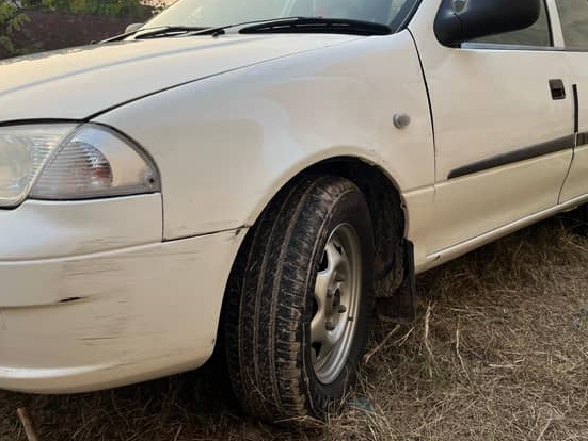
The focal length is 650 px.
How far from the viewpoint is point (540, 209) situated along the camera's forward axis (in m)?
2.81

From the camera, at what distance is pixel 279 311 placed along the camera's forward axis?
157 cm

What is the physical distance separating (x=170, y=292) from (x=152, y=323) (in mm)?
75

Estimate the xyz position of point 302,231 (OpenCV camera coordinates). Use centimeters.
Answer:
(2, 3, 160)

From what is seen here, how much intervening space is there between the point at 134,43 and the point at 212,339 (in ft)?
3.70

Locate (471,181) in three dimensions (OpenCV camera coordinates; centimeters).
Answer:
(60, -13, 220)

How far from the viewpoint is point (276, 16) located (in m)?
2.25

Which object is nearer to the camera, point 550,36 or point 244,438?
point 244,438

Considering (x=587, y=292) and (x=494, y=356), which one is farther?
(x=587, y=292)

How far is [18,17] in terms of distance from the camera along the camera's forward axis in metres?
9.45

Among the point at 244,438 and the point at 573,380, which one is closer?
the point at 244,438

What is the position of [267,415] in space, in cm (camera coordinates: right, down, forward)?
(-7, 50, 168)

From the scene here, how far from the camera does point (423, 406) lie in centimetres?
189

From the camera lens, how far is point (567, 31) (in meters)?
3.01

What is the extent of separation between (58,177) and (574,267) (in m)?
2.69

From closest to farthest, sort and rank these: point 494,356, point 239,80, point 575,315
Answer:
point 239,80
point 494,356
point 575,315

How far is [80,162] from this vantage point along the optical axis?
1271mm

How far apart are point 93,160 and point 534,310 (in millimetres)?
1999

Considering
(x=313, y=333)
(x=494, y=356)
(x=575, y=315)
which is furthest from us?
(x=575, y=315)

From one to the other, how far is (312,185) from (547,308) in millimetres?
1483

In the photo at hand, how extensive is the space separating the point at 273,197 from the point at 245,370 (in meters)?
0.43

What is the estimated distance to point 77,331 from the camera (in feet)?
4.26

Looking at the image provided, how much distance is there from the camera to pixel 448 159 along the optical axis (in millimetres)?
2062
